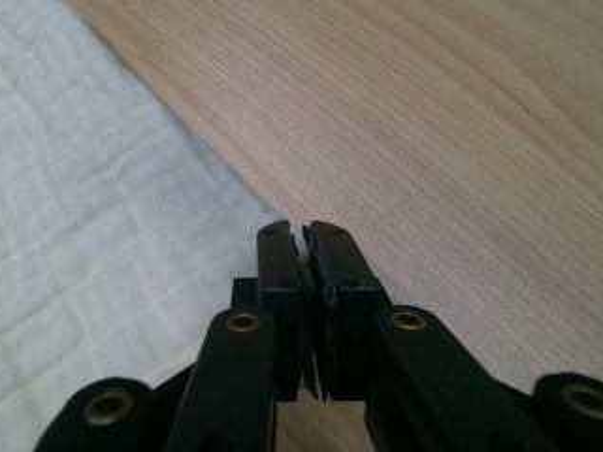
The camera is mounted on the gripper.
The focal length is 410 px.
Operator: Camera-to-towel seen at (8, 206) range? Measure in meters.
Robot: 0.123 meters
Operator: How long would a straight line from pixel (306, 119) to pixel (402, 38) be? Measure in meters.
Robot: 0.052 meters
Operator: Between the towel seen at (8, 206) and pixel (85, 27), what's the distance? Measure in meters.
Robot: 0.081 meters
